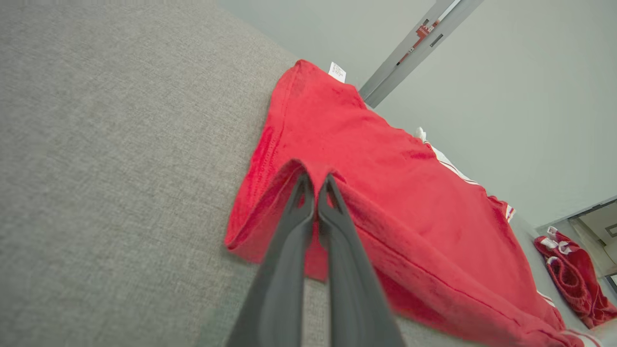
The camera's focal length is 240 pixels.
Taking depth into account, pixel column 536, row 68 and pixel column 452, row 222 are 23 inches apart.
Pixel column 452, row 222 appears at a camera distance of 11 inches.
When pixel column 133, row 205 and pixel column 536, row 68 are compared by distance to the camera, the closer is pixel column 133, row 205.
